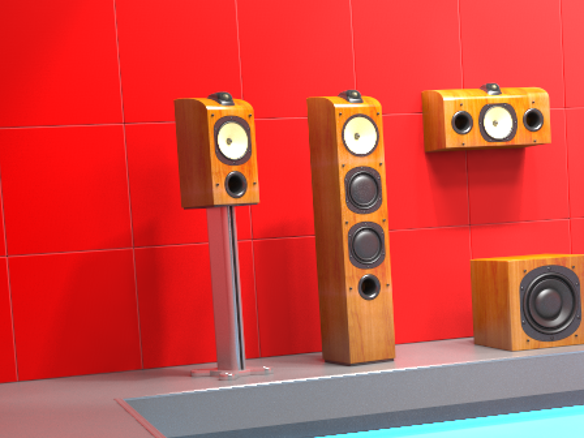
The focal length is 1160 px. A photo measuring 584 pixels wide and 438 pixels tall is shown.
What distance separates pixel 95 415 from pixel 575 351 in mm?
1890

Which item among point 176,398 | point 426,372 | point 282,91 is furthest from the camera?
point 282,91

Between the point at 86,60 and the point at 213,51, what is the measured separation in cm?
52

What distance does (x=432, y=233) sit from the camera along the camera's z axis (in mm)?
5095

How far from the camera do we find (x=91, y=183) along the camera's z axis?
4684mm

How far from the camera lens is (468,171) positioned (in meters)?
5.15

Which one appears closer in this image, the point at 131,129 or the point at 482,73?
the point at 131,129

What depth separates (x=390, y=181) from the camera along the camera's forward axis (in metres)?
5.05

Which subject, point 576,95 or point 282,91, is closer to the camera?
point 282,91

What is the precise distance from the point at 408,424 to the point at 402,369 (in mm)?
328

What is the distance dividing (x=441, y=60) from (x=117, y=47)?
1405mm

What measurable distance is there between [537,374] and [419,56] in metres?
1.54

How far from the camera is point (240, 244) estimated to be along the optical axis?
4849mm

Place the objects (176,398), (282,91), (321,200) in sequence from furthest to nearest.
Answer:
(282,91), (321,200), (176,398)

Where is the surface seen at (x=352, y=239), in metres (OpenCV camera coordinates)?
(0.23, 0.08, 4.39)

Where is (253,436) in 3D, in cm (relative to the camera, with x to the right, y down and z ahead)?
(-14, 80, 424)

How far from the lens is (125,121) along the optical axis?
15.5 feet

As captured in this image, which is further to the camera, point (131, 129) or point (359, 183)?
point (131, 129)

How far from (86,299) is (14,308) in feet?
0.93

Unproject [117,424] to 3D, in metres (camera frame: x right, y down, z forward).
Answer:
(-0.52, 0.61, 3.39)

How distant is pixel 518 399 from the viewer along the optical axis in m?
4.55

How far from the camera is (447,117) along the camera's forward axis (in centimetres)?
488

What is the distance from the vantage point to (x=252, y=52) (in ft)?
16.0
